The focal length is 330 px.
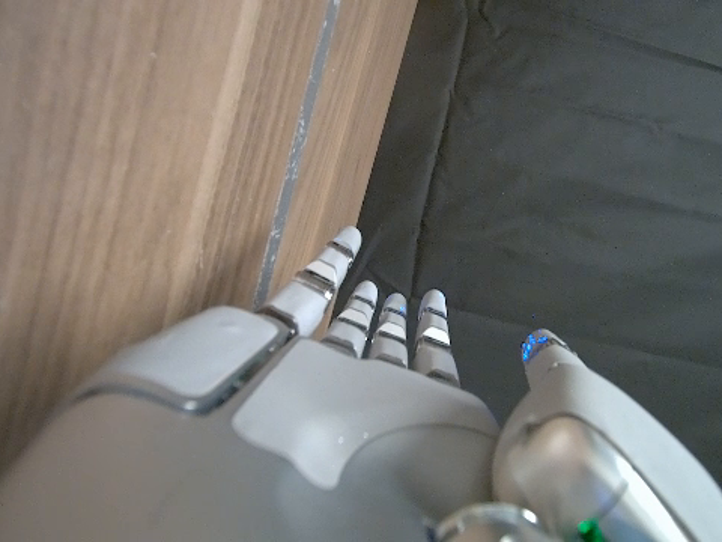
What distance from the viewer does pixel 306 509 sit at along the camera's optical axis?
0.05m

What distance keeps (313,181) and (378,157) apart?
228mm

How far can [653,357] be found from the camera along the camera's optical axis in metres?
0.44

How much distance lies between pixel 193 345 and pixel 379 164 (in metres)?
0.44

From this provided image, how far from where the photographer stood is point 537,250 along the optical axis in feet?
1.49

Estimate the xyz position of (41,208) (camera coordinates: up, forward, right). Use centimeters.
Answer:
(1.4, 9.9, -7.9)

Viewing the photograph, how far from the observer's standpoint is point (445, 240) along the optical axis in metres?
0.47

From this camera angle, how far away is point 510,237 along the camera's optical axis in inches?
18.01

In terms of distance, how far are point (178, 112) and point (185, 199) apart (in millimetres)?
30

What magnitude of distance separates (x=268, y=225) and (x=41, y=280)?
0.13m

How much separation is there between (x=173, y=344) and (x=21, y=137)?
6.1cm

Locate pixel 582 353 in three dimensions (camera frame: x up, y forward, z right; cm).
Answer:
(-11.4, 45.5, 33.5)

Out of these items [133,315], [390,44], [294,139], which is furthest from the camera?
[390,44]

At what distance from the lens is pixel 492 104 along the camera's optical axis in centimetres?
44.4

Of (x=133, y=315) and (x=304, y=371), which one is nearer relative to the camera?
(x=304, y=371)

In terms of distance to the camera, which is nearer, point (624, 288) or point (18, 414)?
point (18, 414)

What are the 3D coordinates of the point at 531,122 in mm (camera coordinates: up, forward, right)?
(190, 437, 238)

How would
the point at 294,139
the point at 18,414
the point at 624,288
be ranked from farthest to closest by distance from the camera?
the point at 624,288 → the point at 294,139 → the point at 18,414

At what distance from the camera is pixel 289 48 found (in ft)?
0.62

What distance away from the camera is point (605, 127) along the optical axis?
420 mm

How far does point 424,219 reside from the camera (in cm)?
47.5

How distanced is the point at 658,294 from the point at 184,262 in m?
0.58
